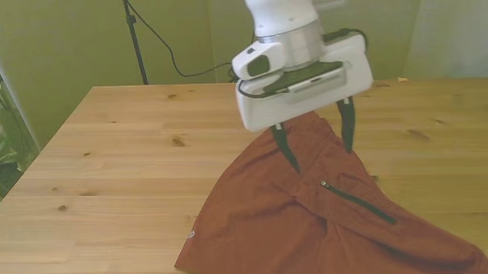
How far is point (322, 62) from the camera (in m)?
0.499
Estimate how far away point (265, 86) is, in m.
0.495
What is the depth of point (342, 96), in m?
0.523
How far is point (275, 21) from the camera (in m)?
0.452
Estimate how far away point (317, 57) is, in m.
0.475
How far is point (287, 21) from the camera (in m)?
0.449
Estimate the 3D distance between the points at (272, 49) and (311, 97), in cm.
9.8
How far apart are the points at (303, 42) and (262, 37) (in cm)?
5.5
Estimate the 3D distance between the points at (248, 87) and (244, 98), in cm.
1.7
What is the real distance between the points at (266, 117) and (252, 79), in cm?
6.5
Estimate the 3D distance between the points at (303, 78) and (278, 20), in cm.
9.6
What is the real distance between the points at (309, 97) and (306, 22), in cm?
11.2
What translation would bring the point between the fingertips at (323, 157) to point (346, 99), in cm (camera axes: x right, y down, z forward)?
2.7, -9.2, -3.9
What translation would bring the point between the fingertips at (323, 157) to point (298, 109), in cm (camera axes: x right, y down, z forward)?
-4.7, -7.7, -5.5
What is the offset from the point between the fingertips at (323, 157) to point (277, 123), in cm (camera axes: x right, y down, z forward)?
-7.7, -5.6, -4.6
